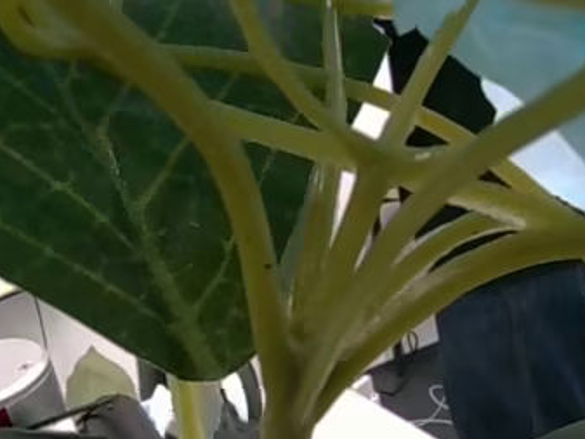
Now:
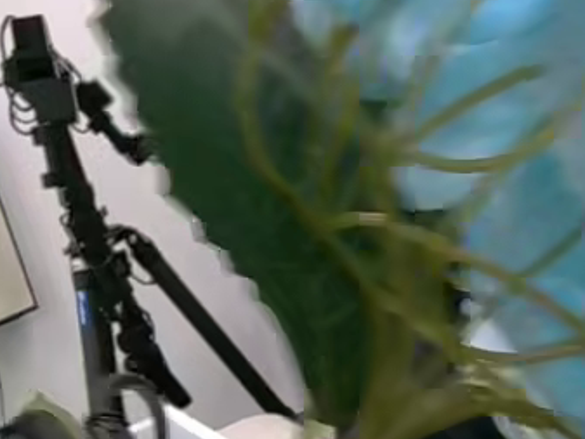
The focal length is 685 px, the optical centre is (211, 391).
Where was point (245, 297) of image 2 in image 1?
hidden
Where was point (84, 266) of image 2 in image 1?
hidden
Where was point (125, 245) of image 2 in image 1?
hidden
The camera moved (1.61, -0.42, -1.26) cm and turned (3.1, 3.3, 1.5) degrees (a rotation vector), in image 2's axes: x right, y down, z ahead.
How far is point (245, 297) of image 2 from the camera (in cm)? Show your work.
In image 1: hidden, so can't triangulate
Estimated depth ≈ 234.1 cm
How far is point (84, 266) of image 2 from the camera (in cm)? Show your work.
In image 1: hidden, so can't triangulate
Estimated depth ≈ 109.8 cm
